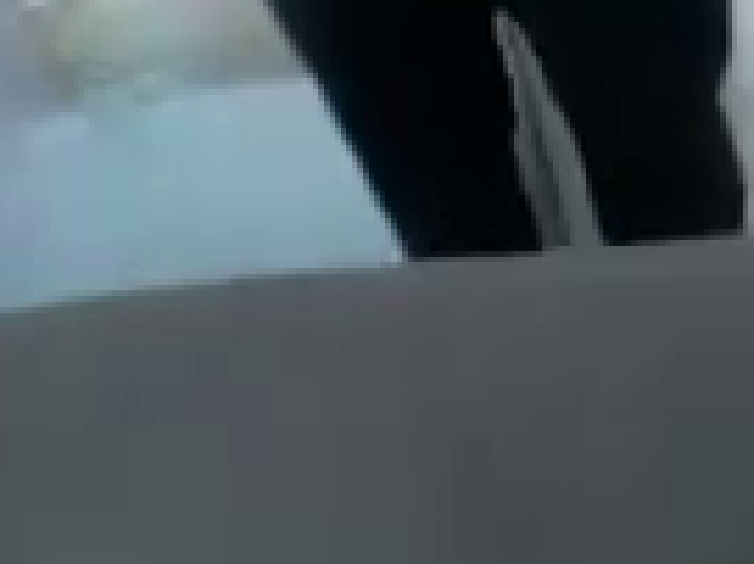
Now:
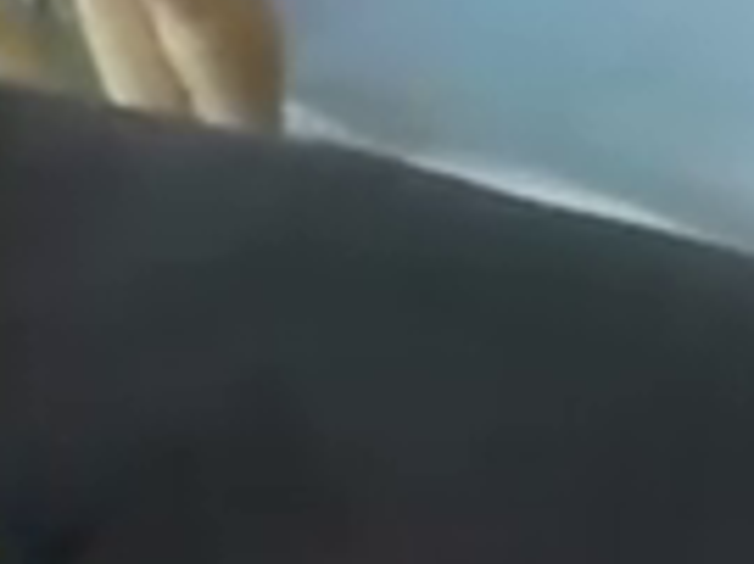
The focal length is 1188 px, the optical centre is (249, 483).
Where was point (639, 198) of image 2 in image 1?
hidden
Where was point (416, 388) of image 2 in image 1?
out of view
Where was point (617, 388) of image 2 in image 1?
[35, 402]
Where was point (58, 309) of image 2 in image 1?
out of view
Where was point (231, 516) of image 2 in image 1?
out of view
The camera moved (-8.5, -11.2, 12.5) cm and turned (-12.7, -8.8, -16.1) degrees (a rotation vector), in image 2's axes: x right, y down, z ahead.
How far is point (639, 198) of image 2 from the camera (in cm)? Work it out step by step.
Same point in image 1: hidden, so can't triangulate
Estimated depth ≈ 125.2 cm
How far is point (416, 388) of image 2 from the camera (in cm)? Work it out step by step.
Same point in image 1: out of view, so can't triangulate
Estimated depth ≈ 31.9 cm
